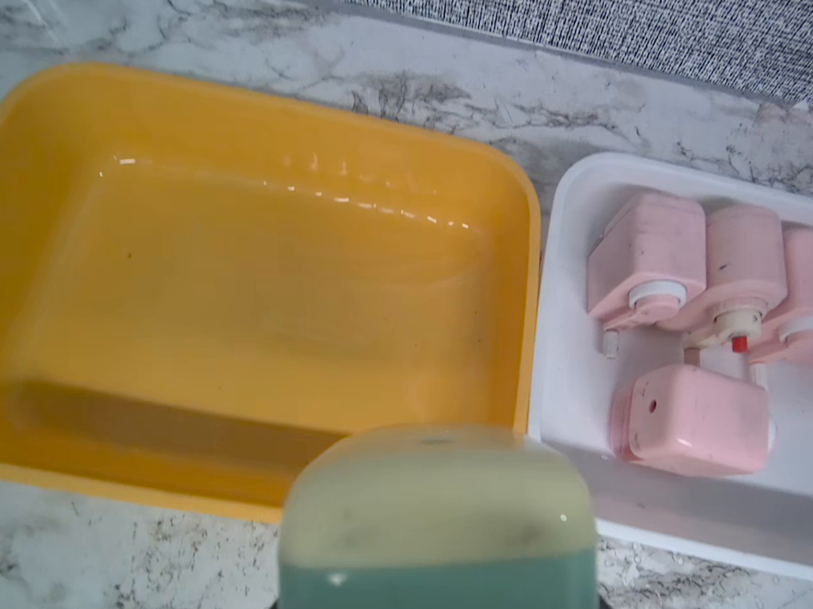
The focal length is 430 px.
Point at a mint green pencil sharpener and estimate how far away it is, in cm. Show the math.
Location: (439, 571)
Edges: (279, 583), (596, 583)
Apparent size = 596 - 279 = 317 px
Physical size ≈ 5.2 cm
Distance = focal length · physical size / apparent size = 430 · 5.2 / 317 = 7.1 cm
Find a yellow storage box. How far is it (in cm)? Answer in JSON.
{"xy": [203, 288], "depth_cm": 32.0}
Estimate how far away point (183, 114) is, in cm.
31.0
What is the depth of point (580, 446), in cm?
32.1
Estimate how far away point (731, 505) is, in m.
0.325
